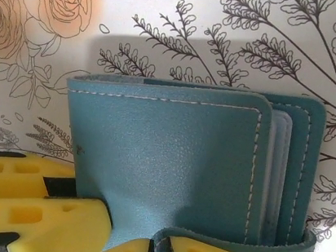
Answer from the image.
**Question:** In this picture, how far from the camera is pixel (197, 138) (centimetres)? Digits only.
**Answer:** 9.0

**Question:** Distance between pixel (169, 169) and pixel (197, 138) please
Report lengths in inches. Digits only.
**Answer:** 0.6

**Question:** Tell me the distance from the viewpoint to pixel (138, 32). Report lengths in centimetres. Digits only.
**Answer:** 10.9

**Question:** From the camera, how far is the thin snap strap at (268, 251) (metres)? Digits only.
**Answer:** 0.089

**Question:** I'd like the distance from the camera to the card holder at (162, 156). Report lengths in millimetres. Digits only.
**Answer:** 97

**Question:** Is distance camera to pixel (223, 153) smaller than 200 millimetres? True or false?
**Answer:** True

